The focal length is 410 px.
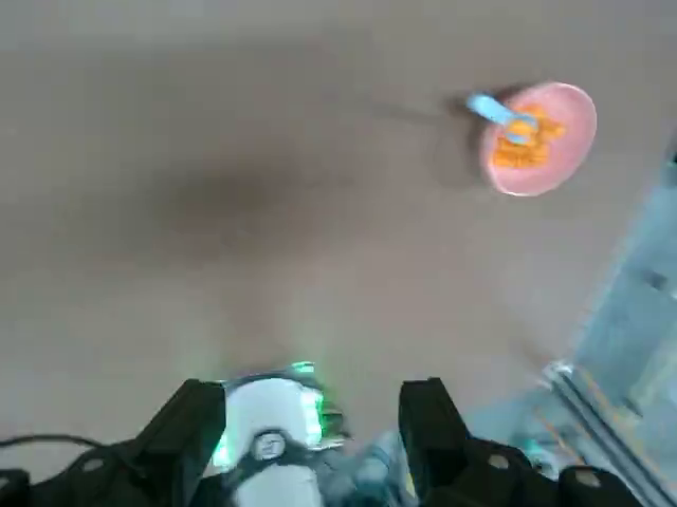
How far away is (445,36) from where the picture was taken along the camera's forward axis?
1.431 ft

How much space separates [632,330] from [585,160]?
2561 mm

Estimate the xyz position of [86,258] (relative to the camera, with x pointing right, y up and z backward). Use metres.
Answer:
(-0.291, 0.000, -0.462)

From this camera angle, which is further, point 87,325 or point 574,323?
point 574,323

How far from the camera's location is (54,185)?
1.341 feet

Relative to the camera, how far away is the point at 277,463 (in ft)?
1.794

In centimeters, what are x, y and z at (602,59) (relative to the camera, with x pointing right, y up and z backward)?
(32.5, 24.8, -50.6)

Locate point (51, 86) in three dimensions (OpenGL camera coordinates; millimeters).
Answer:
(-259, 153, -361)

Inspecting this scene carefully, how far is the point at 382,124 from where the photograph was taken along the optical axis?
1.550 ft

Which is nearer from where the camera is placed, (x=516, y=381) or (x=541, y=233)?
(x=541, y=233)

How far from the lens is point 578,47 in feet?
1.598

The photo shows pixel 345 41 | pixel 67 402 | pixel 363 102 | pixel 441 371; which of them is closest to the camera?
pixel 345 41

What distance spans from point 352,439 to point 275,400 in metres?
0.294

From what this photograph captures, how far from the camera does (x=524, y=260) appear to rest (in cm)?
68.1

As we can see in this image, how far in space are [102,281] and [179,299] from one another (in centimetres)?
9.1

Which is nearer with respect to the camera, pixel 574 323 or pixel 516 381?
pixel 574 323

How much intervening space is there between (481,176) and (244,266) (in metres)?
0.340

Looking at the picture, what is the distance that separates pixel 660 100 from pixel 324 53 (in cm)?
49.2

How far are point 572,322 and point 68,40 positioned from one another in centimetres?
91.9

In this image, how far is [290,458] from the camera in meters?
0.558

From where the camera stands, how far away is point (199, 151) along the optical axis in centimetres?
43.1

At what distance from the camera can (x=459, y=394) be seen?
33.99 inches

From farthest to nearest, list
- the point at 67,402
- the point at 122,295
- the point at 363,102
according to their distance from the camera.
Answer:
1. the point at 67,402
2. the point at 122,295
3. the point at 363,102
